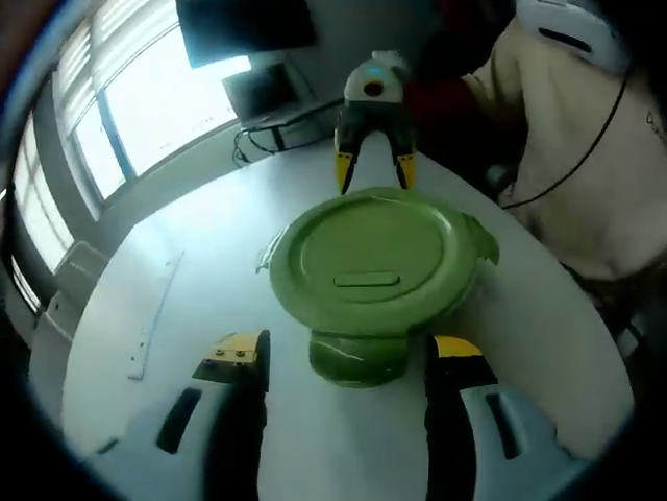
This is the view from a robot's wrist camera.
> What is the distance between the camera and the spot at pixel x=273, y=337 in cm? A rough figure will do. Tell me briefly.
The spot at pixel x=273, y=337 sits about 20 cm away.
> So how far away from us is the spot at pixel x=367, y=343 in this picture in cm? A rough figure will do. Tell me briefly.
11 cm or so.
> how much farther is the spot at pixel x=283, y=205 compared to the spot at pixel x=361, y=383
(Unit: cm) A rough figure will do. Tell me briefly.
Estimated 32 cm.
